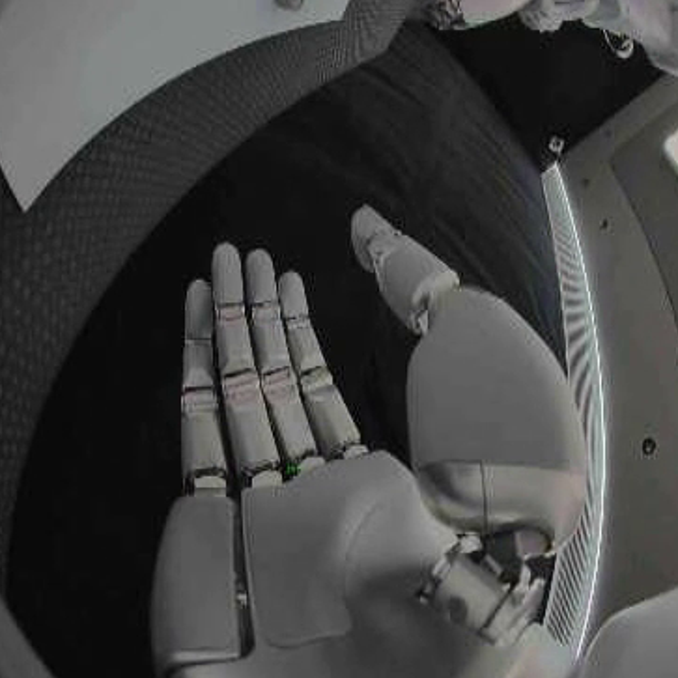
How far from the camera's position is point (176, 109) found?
0.445ft

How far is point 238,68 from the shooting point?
16.2 cm

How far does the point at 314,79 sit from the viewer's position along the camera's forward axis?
12.60 inches

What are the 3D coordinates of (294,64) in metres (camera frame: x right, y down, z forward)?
(-0.065, -0.273, 0.238)

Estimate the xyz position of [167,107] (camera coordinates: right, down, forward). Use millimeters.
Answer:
(-128, -127, 126)

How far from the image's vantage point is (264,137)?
28.5 centimetres

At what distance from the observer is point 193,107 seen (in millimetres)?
150

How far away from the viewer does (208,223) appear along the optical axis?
0.775ft

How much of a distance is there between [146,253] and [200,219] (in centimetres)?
6.2

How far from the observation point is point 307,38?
0.216m

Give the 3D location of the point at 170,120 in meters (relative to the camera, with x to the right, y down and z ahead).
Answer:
(-0.132, -0.126, 0.138)

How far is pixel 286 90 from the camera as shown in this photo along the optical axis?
0.894ft

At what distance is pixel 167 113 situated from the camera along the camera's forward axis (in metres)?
0.130
